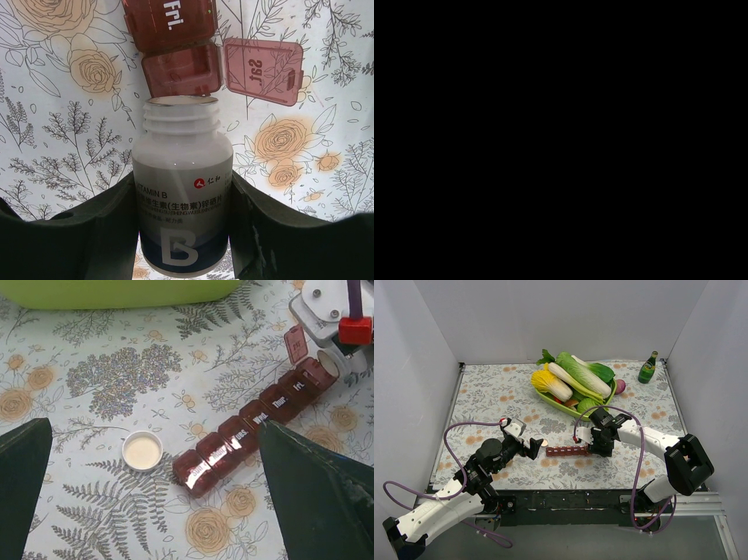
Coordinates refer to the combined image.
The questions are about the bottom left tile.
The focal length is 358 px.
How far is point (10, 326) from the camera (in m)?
0.438
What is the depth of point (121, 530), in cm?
31.9
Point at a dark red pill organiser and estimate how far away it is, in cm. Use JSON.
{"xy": [247, 427], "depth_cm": 34.4}
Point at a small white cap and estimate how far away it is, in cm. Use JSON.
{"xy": [142, 450], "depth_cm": 35.6}
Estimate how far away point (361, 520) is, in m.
0.075
